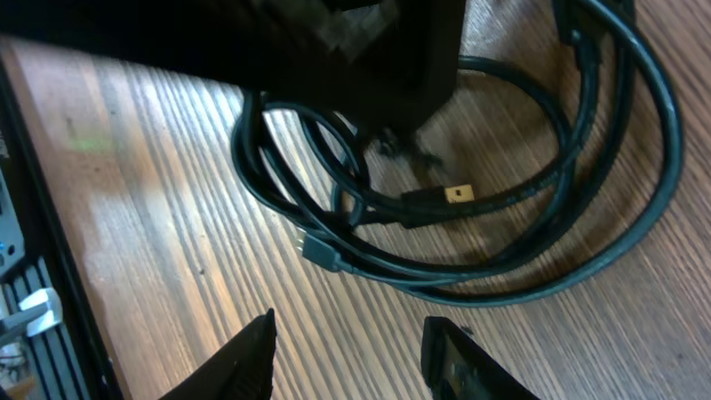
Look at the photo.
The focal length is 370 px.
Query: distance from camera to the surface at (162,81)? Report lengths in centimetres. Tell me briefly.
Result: 23.0 cm from the camera.
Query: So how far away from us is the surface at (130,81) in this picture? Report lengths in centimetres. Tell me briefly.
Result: 24.2 cm.
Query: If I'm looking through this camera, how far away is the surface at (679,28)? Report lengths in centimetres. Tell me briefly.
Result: It's 12.7 cm away.
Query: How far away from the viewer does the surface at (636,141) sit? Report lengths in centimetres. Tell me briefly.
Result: Roughly 13.3 cm.
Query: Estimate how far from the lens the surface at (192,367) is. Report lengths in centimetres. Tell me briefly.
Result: The depth is 22.9 cm.
